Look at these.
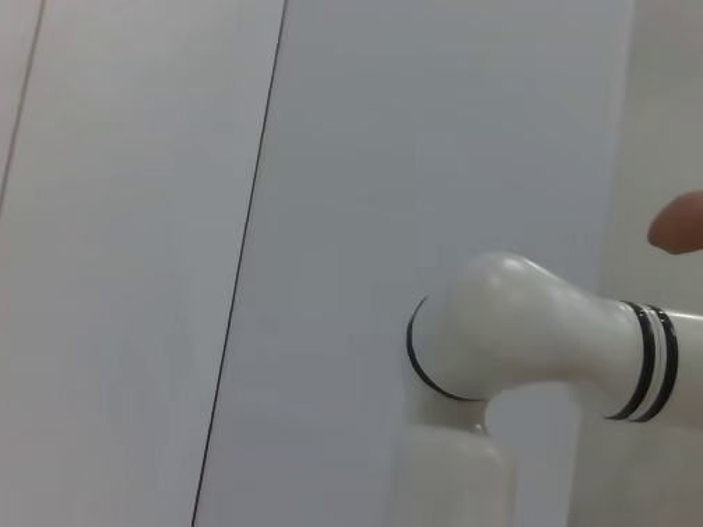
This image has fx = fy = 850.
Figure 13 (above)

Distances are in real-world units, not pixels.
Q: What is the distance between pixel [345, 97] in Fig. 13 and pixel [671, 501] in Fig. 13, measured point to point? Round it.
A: 45 inches.
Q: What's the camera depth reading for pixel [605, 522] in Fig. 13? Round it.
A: 66 inches.
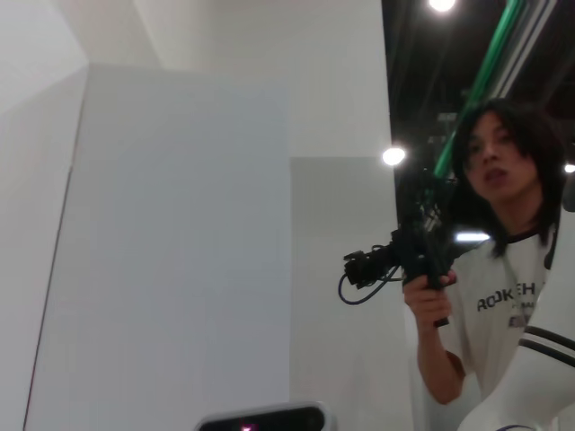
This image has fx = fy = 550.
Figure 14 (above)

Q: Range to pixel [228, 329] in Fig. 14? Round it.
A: 33 inches.
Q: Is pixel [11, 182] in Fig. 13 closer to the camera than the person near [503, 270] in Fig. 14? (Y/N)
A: Y.
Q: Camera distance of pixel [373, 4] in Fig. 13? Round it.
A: 39 inches.
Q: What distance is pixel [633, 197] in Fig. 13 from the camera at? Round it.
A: 72 inches.
